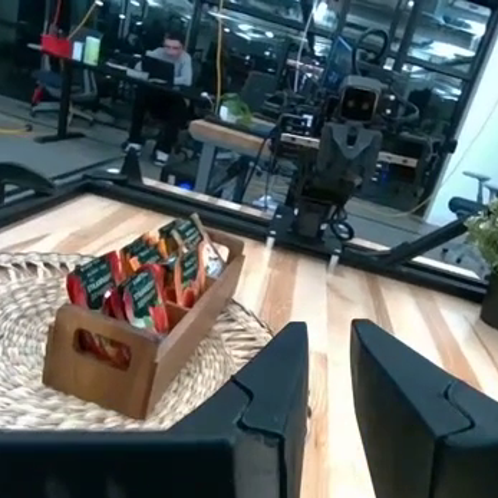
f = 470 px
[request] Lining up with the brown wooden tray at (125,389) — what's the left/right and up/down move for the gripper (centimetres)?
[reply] Move 12.3 centimetres left and 13.5 centimetres down to align with the brown wooden tray.
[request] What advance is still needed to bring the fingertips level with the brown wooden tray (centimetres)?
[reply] Still 17.3 centimetres.
